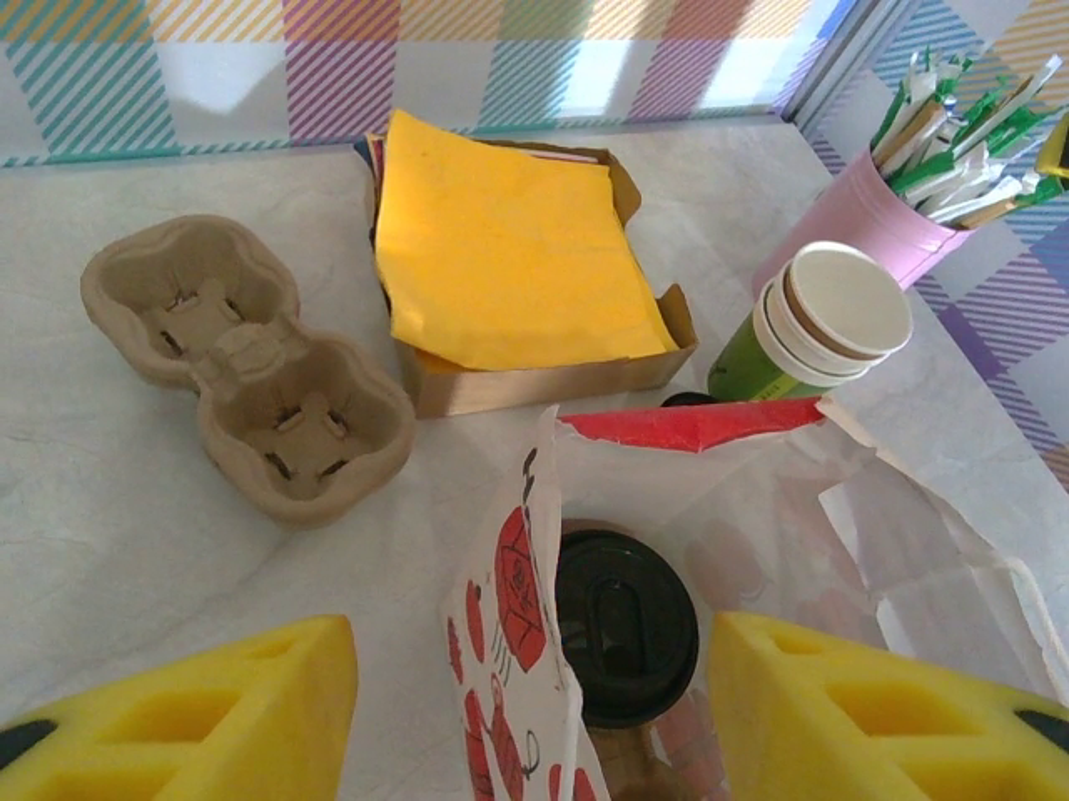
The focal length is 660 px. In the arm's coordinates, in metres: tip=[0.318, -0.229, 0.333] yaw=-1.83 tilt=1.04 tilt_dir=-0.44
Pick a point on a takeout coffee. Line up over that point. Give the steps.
Takeout coffee: pixel (627, 621)
Going straight down, the gripper lands at: (362, 771)
Offset right in the picture ≈ 0.099 m
Offset up in the picture ≈ 0.052 m
Picture right, in the arm's axes = (cos(yaw), sin(yaw)) = (cos(-1.83), sin(-1.83)) = (-0.256, -0.967)
Picture up, in the arm's axes = (-sin(yaw), cos(yaw)) = (0.967, -0.256)
Move = offset right * picture right + offset up * picture up = 0.099 * (-0.256, -0.967) + 0.052 * (0.967, -0.256) = (0.025, -0.109) m
Target = tip + move = (0.318, -0.229) + (0.025, -0.109) = (0.343, -0.338) m
Distance to move = sqrt(0.025^2 + (-0.109)^2) = 0.112 m
Lined up already (within 0.02 m)? 0.112 >= 0.02, so no
